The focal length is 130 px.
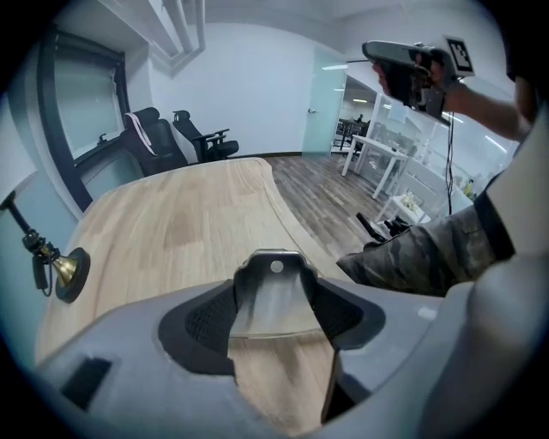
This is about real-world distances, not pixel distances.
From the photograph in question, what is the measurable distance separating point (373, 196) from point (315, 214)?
121.8 cm

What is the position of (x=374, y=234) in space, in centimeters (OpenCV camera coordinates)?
(26.3, 4.3, 29.0)

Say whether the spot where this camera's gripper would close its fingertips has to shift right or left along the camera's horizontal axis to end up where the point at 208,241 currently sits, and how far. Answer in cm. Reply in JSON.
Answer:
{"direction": "left", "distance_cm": 12.3}

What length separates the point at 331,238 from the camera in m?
1.173

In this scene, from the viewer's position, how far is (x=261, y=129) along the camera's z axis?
6.874 ft

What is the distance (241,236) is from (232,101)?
2421mm

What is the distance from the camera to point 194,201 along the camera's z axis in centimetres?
28.6

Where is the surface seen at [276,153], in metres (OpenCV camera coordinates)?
(0.053, -1.366, 2.541)

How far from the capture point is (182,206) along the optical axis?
269mm

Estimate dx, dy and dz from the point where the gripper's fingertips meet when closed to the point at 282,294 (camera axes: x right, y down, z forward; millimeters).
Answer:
(-2, 0, -26)

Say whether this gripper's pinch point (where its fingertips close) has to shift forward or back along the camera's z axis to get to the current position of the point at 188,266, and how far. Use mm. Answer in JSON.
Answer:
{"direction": "forward", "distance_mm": 62}

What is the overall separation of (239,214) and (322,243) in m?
1.030

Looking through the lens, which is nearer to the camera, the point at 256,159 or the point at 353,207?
the point at 256,159

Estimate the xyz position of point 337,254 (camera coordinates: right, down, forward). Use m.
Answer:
(0.559, 0.318, 1.055)

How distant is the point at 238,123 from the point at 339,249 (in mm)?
2390

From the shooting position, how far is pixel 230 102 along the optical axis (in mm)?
1600

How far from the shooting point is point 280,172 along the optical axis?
2107 millimetres

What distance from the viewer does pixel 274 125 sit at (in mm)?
2126

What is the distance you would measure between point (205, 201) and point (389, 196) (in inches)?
107.66

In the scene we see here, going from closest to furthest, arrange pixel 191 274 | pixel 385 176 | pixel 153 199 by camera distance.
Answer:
pixel 191 274 → pixel 153 199 → pixel 385 176

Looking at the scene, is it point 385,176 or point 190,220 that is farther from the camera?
point 385,176

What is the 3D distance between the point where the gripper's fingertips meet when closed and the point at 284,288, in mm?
27

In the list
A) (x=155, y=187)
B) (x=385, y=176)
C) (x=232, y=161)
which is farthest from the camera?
(x=385, y=176)

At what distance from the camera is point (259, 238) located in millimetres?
224

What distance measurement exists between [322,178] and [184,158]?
1969 millimetres

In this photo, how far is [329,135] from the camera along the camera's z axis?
2.631m

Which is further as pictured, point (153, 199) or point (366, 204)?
point (366, 204)
